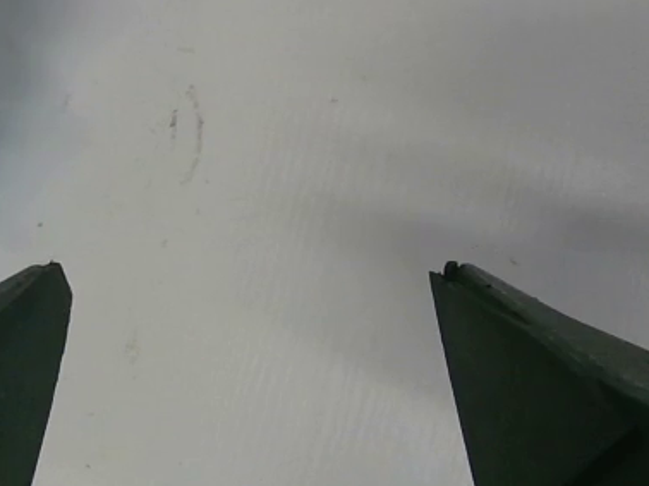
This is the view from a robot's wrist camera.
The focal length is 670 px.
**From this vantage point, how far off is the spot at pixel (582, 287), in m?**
The camera is 0.24 m from the spot at pixel (582, 287).

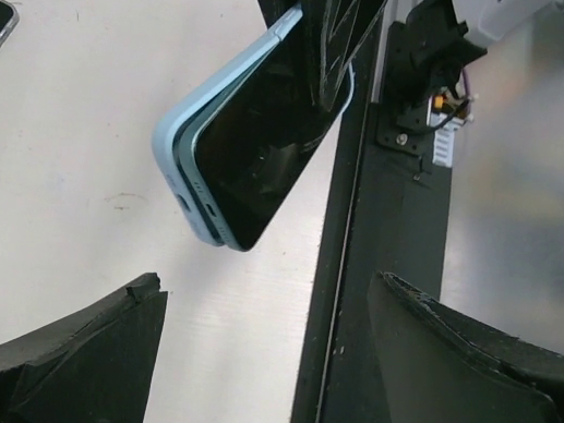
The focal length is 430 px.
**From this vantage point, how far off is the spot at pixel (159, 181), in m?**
The camera is 0.49 m from the spot at pixel (159, 181).

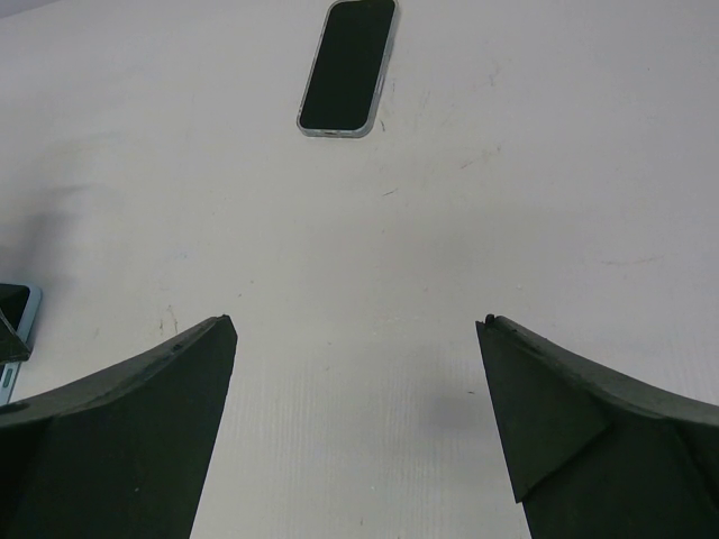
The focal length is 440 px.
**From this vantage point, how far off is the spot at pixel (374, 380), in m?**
The camera is 0.33 m from the spot at pixel (374, 380).

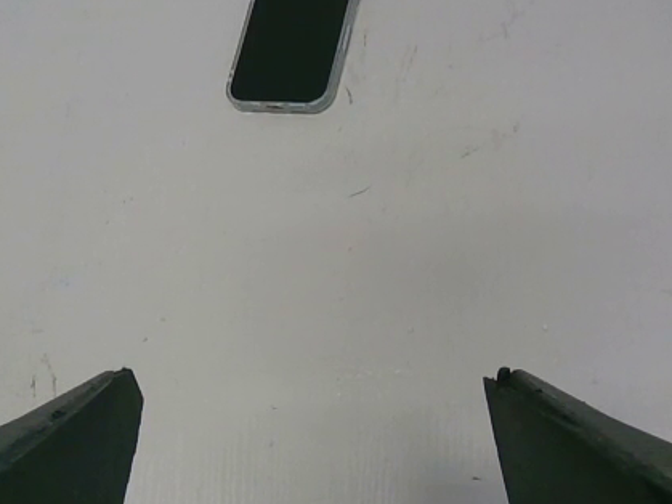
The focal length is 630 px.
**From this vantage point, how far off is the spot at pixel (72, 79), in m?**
The camera is 0.48 m from the spot at pixel (72, 79).

